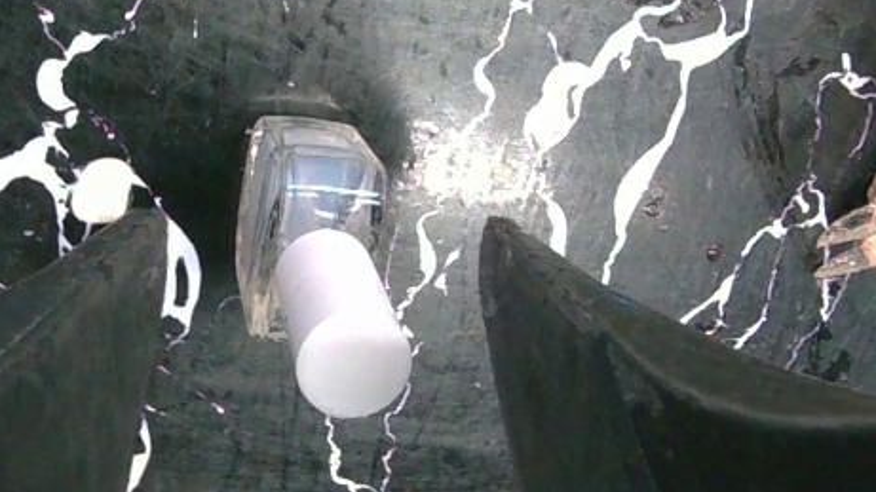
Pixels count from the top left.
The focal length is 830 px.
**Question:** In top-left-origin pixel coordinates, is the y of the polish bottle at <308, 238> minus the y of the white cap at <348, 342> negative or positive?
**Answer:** negative

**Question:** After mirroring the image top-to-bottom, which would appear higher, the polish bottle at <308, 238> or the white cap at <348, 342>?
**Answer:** the white cap

